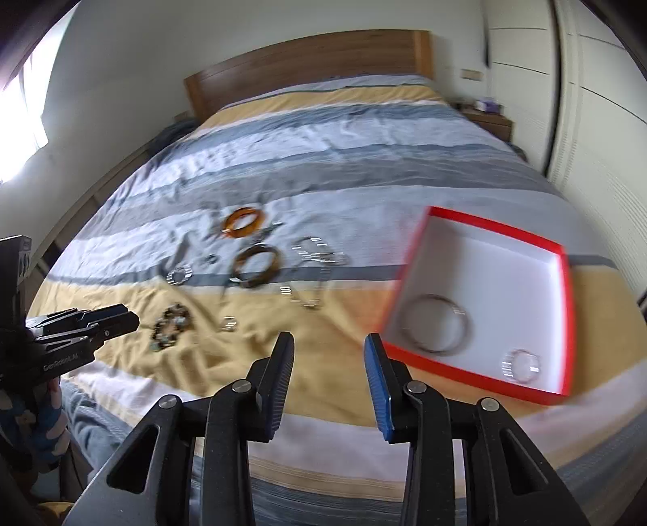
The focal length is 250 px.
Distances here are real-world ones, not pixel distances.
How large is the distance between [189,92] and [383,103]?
1587mm

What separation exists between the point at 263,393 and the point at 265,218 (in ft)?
1.26

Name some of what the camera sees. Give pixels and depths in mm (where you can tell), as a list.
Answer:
- large thin metal bangle [439,324]
- silver chain [320,259]
- beaded dark bracelet [172,324]
- striped bed [364,162]: 511 mm
- small silver bracelet [522,366]
- red box [568,308]

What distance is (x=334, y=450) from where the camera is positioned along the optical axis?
0.17 metres

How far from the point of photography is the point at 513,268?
26.1cm

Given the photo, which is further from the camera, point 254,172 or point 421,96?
point 421,96

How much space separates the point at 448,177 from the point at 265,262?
375 mm

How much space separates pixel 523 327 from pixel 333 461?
0.787 ft

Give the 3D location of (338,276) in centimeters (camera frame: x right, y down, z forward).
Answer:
(1.2, 0.1, 30.5)

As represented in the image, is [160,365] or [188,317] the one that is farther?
[188,317]

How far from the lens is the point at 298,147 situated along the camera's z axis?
671 mm

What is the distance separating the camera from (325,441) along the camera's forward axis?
182 mm

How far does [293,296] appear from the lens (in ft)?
0.97

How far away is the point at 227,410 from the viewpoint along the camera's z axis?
0.205 feet

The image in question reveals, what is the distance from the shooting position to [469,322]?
0.23 m

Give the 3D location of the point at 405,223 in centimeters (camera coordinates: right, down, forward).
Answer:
(11.2, -7.6, 34.7)

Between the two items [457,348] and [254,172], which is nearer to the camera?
[457,348]

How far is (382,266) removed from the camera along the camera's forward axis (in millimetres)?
304
